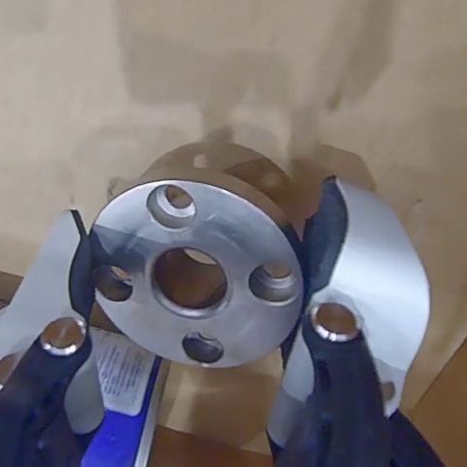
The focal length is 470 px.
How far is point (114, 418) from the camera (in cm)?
13.6
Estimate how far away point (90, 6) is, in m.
0.129
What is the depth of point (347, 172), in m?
0.138
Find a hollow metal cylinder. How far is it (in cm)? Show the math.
Pixel: (196, 268)
Endpoints: (193, 146), (201, 364)
Apparent size = sqrt((201 - 193)^2 + (364 - 146)^2) = 218 px
Real size ≈ 6.4 cm
Distance = focal length * real size / apparent size = 470 * 6.4 / 218 = 13.8 cm
